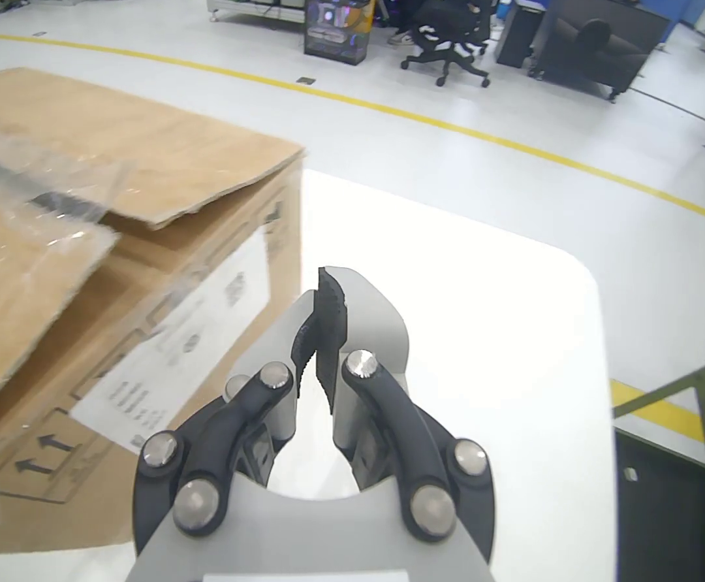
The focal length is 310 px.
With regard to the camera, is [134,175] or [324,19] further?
[324,19]

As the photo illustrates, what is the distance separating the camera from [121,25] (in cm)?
258.1

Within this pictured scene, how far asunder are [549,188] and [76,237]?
200.1 centimetres

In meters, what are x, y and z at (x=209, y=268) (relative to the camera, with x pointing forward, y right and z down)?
(0.150, -0.073, -0.011)

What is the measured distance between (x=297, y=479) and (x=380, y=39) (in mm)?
3643

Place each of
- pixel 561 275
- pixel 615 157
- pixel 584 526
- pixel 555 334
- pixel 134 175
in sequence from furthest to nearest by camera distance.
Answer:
pixel 615 157, pixel 561 275, pixel 555 334, pixel 584 526, pixel 134 175

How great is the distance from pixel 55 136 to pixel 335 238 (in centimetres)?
26.9

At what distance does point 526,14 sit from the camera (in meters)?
2.595

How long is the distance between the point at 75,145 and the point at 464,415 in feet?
1.119

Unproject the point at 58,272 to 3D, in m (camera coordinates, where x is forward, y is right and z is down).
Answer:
(0.098, -0.104, -0.007)

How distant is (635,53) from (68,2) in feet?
18.663

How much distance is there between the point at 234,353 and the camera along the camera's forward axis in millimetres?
219

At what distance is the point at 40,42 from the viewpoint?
2271 mm

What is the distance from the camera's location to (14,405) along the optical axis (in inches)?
3.39

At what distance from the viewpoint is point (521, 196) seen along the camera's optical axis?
160.8cm

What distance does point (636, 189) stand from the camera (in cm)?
183.8

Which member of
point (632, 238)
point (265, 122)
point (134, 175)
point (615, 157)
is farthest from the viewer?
point (615, 157)

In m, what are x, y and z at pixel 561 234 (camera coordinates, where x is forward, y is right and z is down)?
(1.466, 0.925, -0.248)

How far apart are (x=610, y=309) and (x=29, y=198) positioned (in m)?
1.583

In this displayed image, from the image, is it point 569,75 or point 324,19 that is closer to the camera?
point 324,19

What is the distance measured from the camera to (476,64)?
274.7cm

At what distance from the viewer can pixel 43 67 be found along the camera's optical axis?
6.407ft

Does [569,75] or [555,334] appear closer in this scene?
[555,334]
